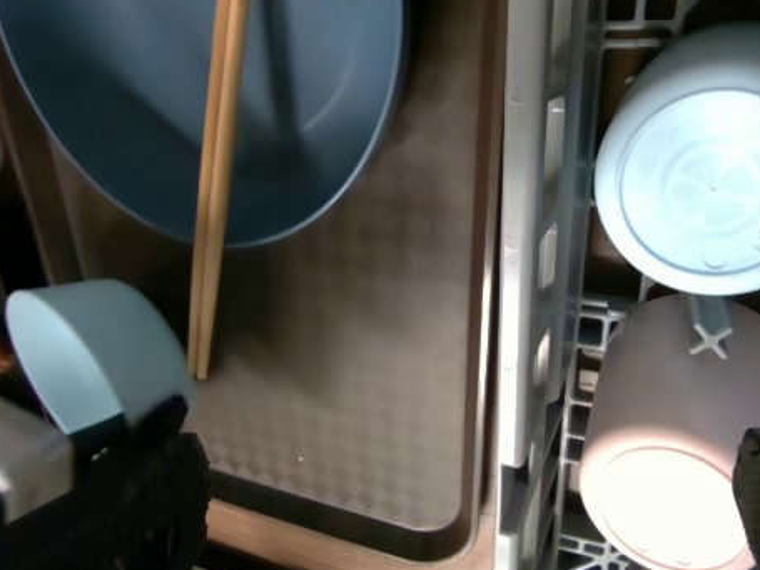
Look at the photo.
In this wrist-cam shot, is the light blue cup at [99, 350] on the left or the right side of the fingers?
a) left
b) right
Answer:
a) left
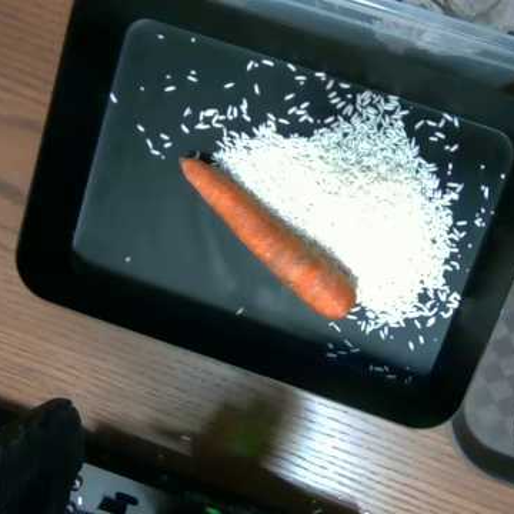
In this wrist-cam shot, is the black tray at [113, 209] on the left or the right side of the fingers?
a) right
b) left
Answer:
b) left
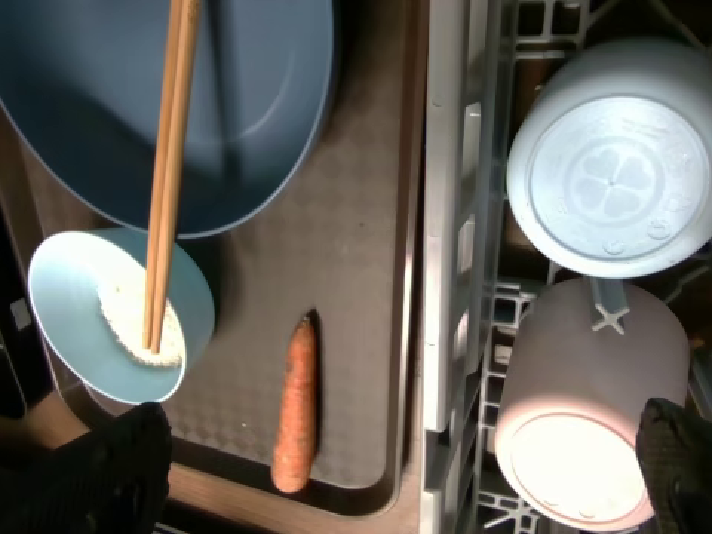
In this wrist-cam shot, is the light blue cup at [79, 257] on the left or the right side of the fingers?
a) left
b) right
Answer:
a) left
